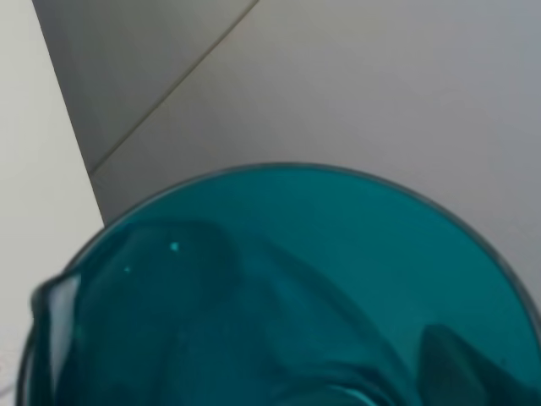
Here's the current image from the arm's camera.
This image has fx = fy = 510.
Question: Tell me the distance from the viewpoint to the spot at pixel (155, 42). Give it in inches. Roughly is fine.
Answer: 16

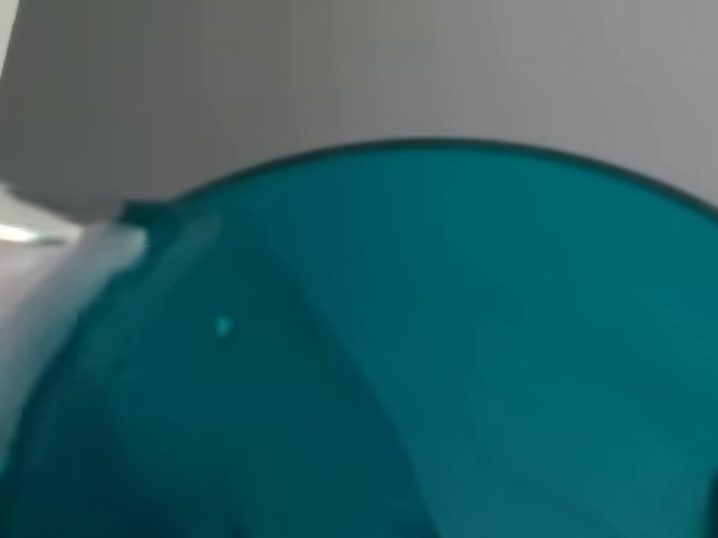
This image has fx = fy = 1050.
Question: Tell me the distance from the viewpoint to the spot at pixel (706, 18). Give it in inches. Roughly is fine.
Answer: 13

